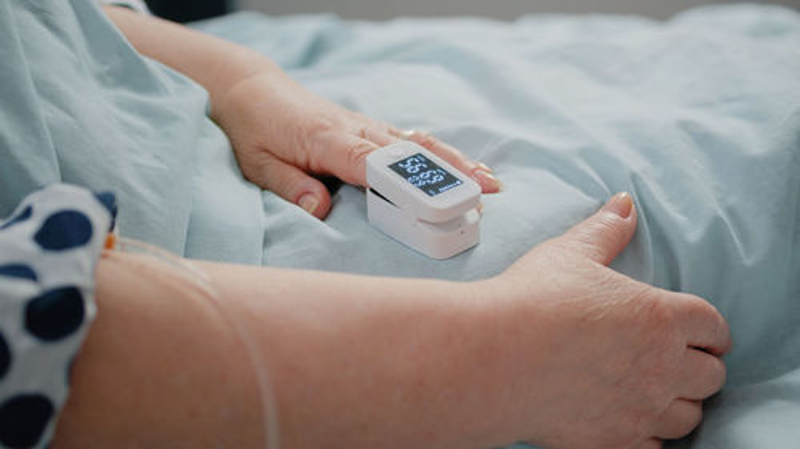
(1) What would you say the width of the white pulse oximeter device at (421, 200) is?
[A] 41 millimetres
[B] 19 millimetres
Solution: A
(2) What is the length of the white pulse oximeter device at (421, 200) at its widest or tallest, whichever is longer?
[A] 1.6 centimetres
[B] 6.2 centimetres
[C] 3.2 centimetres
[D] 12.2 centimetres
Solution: B
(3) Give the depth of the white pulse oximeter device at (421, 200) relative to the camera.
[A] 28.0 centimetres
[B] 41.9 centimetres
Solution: B
